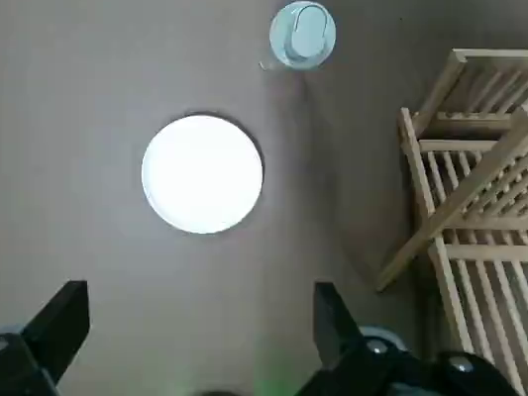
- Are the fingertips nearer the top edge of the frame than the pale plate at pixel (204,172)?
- nope
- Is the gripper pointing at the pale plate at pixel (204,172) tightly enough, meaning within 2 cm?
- nope
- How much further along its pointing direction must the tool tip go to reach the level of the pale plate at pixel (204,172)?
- 18 in
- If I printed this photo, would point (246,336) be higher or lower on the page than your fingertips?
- lower
